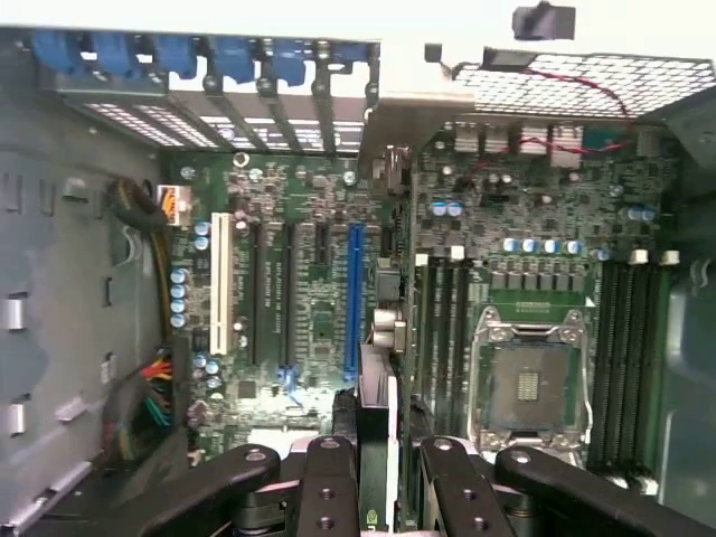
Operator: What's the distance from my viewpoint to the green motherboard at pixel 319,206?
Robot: 27.6 centimetres
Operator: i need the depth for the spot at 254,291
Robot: 27.2 centimetres
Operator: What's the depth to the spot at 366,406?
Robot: 13.0 centimetres
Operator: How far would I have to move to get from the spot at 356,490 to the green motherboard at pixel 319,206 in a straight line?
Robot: 20.9 centimetres
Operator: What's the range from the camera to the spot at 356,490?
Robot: 8.6 centimetres
